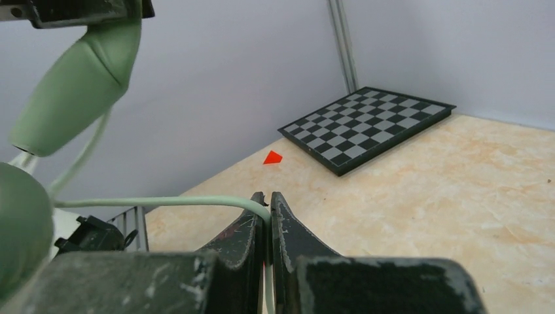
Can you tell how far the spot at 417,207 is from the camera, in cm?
Seen from the camera, the spot at 417,207 lies at a depth of 44.1cm.
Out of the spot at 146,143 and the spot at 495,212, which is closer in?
From the camera's viewpoint, the closer of the spot at 146,143 and the spot at 495,212 is the spot at 495,212.
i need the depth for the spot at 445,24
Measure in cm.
Seen from the camera, the spot at 445,24 lies at a depth of 58.3cm.
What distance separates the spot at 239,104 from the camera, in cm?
In camera coordinates, the spot at 239,104 has a depth of 78.6cm.
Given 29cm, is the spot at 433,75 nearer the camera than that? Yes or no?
no
